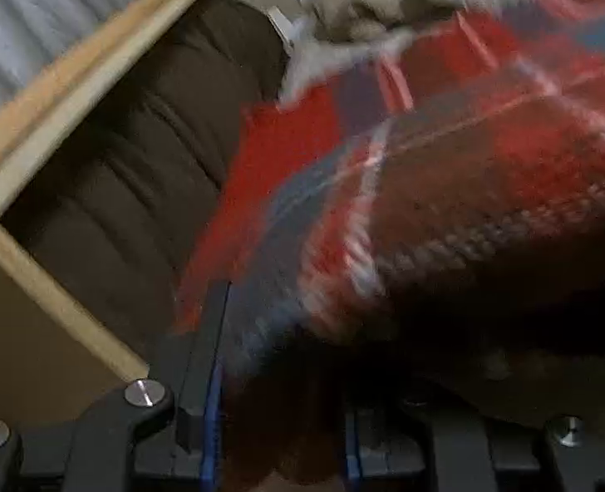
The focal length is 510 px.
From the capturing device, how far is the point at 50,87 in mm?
285

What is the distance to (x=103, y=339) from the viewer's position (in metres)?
0.262

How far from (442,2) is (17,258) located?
55.0 cm

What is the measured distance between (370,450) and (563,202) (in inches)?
1.75

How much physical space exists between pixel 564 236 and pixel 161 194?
37.4cm

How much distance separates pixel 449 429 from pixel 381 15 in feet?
2.123

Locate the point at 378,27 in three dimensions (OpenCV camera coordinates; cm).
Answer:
(10.5, -28.8, 63.5)

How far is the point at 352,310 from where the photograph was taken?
0.253ft

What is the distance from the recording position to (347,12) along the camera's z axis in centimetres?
64.1

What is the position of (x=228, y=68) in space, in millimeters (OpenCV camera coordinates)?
(-89, -214, 591)

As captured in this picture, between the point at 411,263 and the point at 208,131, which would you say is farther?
the point at 208,131

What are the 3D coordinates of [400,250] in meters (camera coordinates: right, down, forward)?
(0.014, 0.001, 0.074)

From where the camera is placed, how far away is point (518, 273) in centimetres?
6.8

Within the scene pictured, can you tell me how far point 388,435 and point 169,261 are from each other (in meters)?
0.323

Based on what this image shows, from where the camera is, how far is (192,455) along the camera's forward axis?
72 mm

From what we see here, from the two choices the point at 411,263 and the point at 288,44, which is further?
the point at 288,44

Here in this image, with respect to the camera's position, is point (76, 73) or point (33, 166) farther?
point (76, 73)

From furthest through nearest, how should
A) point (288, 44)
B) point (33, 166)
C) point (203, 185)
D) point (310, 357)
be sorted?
point (288, 44), point (203, 185), point (33, 166), point (310, 357)

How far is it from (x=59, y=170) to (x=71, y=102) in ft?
0.186

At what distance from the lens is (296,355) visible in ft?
0.276

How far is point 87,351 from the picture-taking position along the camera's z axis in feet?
0.838

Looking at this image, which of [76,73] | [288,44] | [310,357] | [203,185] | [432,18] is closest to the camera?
[310,357]

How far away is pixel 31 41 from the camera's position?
67.4 cm
